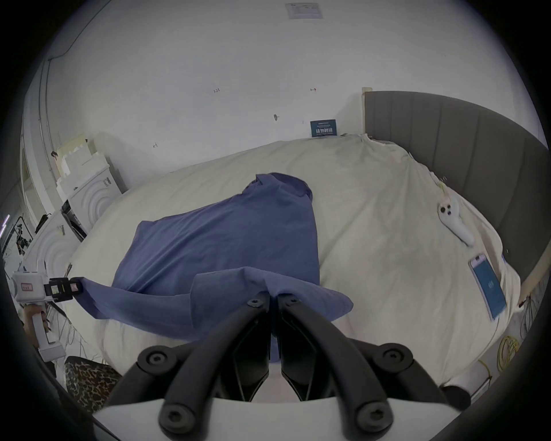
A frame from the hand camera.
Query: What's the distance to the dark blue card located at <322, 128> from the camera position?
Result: Roughly 95.5 centimetres.
